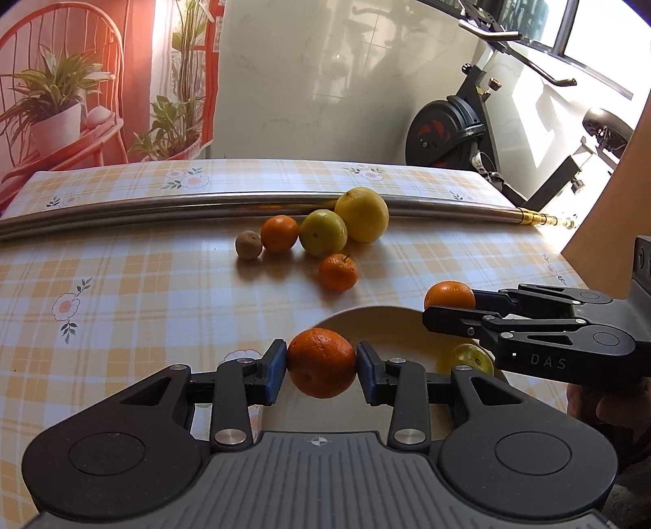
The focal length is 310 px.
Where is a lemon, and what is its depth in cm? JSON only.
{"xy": [362, 208], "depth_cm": 29.2}
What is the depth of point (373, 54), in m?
1.116
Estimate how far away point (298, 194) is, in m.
0.323
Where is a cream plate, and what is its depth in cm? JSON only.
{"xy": [394, 331], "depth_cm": 23.7}
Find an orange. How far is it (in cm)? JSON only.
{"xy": [322, 362], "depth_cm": 12.8}
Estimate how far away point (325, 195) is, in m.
0.330
